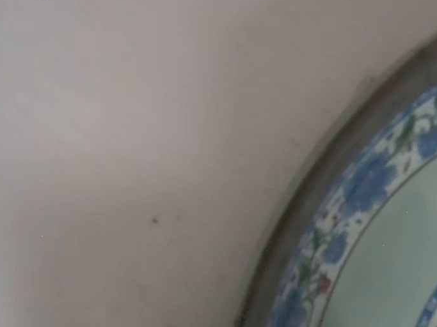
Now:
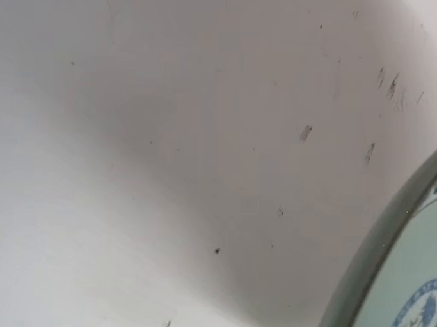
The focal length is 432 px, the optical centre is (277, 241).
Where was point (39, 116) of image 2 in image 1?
out of view
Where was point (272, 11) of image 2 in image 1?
out of view
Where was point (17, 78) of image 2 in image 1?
out of view
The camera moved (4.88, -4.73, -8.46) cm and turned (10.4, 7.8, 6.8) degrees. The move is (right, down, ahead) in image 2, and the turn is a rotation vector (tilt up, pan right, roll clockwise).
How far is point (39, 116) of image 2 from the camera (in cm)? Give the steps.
Same point in image 1: out of view, so can't triangulate
Depth ~ 15.2 cm
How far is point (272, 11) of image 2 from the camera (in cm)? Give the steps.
Same point in image 1: out of view, so can't triangulate
Depth ~ 19.4 cm
